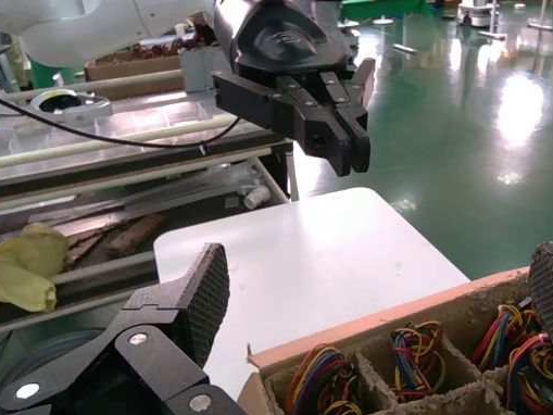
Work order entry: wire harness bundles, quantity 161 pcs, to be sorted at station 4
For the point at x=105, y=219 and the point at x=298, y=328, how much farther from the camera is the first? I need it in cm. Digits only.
97.9
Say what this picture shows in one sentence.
It shows a robot gripper above an empty white table in an industrial-looking space, beside a cardboard box of colorful wire bundles.
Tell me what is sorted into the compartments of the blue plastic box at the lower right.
The box is brown cardboard; it holds bundles of colorful wires.
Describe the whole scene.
A black robot gripper hangs over a white table with rounded corners, and the jaws of another gripper show at the bottom and right edges. At the lower right is a divided cardboard box holding bundles of colorful wires, while a rack with bins and a yellow cloth-like item stands on the left. The floor behind is shiny and green.
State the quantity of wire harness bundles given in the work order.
161 pcs
